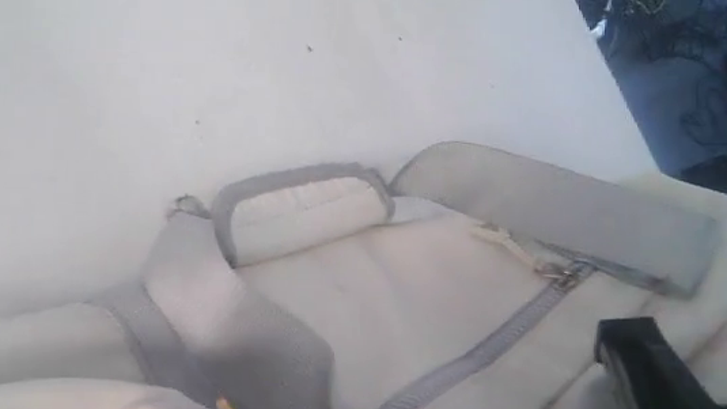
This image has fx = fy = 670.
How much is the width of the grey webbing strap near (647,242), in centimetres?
I'd estimate 3.9 centimetres.
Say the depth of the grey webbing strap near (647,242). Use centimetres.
Approximately 29.9 centimetres.
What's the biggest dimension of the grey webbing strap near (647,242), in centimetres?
Around 14.4 centimetres, longest side.
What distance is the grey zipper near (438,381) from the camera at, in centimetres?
Close to 27.4 centimetres.
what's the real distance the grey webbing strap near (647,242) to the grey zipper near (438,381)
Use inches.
That's roughly 4.6 inches.
